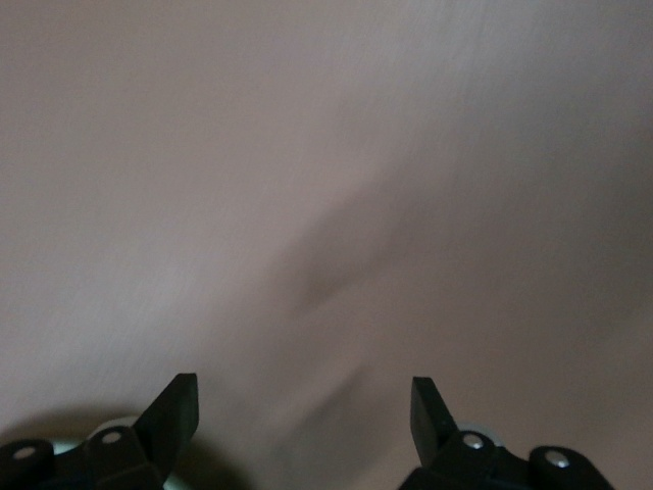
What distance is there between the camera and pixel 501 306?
0.216 meters

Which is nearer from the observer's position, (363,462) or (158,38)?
(158,38)

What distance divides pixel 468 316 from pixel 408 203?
71 mm

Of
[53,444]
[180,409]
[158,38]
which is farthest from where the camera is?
[53,444]

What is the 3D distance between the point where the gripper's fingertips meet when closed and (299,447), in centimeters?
7.9

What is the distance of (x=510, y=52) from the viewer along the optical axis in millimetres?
201

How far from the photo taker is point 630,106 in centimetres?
20.5

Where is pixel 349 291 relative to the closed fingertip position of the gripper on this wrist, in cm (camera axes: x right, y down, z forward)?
(2.1, -4.0, 5.0)

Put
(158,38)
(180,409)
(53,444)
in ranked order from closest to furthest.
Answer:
(180,409) → (158,38) → (53,444)

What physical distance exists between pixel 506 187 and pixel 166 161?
0.178 meters

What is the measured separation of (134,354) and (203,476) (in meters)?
0.081

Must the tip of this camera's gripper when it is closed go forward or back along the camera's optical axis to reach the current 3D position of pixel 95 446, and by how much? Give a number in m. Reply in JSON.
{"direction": "back", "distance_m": 0.062}

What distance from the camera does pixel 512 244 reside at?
21.2 centimetres

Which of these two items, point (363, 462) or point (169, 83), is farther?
point (363, 462)

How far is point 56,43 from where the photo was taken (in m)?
0.196

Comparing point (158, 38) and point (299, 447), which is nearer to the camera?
point (158, 38)

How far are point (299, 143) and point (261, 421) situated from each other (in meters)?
0.154

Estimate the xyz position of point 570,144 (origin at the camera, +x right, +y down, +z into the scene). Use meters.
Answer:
(0.127, -0.055, 0.206)

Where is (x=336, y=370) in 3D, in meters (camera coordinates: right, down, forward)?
(0.004, 0.067, 0.219)

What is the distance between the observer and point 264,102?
20.1 cm

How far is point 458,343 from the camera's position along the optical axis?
0.717 feet

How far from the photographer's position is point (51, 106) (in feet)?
0.654

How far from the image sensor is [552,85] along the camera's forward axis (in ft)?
0.666

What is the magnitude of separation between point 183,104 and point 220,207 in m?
0.055

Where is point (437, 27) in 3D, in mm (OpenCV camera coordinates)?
(54, -112, 198)

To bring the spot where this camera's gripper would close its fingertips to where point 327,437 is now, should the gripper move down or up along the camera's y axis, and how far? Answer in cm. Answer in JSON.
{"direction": "down", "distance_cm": 4.5}

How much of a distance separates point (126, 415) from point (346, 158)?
0.188m
